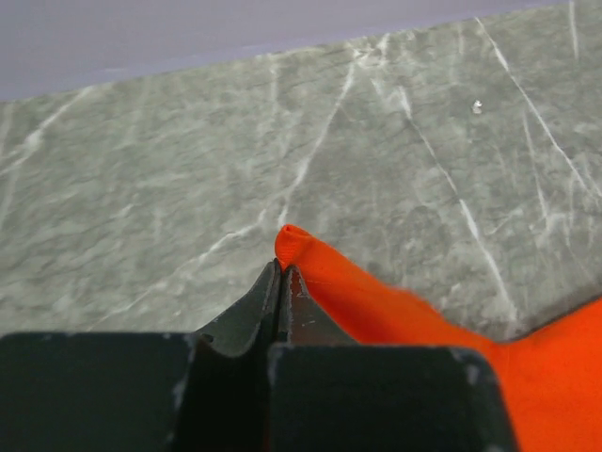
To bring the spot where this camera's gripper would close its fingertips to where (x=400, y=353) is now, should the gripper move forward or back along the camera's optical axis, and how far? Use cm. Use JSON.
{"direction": "back", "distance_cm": 11.6}

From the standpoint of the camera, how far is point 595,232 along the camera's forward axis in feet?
0.91

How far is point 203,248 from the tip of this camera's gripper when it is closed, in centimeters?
14.2

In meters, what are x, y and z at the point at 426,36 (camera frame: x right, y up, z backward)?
(0.114, 0.172, -0.328)

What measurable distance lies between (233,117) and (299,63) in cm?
7.6

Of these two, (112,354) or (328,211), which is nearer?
(112,354)

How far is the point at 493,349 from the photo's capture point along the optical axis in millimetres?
255

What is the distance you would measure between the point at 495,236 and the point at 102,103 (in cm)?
33.6

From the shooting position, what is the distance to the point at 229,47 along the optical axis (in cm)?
32.0

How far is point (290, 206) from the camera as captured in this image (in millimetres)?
284

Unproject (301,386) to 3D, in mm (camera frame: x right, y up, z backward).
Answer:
(0, -13, -31)

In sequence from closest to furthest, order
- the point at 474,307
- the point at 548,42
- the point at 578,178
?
the point at 474,307
the point at 578,178
the point at 548,42

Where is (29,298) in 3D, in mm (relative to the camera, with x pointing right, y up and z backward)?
(-197, -51, -265)

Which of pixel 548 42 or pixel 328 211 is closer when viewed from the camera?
pixel 328 211

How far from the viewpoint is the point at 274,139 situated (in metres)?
0.30

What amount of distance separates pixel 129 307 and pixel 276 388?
0.27 m

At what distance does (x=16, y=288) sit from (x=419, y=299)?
294 mm

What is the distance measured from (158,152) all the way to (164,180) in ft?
0.08

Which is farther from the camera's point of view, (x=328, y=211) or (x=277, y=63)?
(x=277, y=63)

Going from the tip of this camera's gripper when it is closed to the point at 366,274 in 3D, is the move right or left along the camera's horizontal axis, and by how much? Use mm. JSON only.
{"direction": "right", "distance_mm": 53}

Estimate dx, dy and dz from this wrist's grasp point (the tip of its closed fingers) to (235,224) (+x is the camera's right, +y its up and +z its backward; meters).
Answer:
(-0.043, 0.021, -0.131)

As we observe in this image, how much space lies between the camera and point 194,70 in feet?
1.04

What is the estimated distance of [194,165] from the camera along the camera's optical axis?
0.29 meters

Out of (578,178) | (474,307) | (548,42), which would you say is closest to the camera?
(474,307)

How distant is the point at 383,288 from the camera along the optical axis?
0.26m

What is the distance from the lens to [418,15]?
0.33 meters

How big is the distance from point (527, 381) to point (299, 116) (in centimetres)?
26.1
